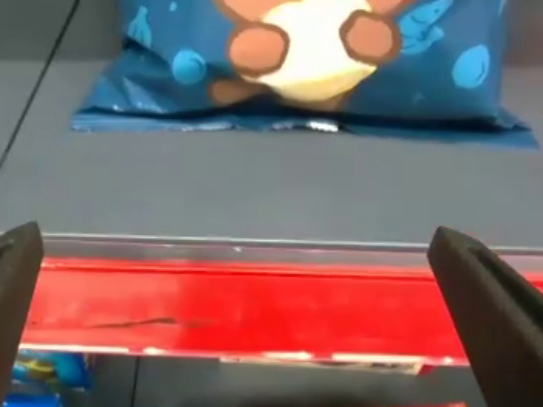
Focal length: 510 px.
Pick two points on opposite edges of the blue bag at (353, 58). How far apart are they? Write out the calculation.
Real span ≈ 16.0 cm
Edges: (118, 58), (500, 58)
Span in the image = 500 − 118 = 382 px
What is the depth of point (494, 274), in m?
0.103
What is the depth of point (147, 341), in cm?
20.3
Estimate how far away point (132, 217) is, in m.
0.199
